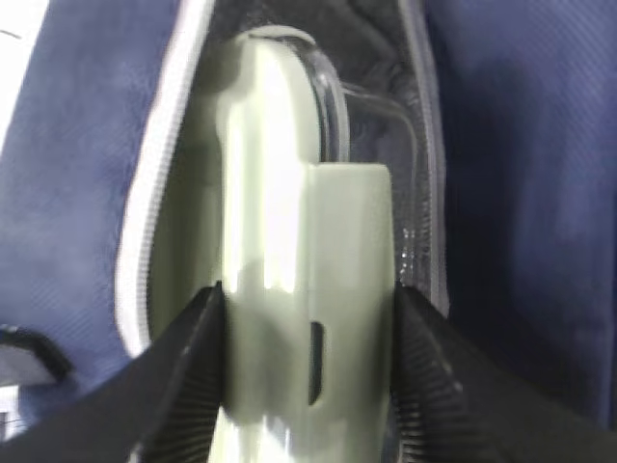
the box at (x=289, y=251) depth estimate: 9.7 cm
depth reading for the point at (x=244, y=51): 10.9 cm
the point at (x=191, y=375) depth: 8.0 cm
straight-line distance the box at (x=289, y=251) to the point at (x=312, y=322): 1.5 cm
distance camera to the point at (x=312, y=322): 9.7 cm
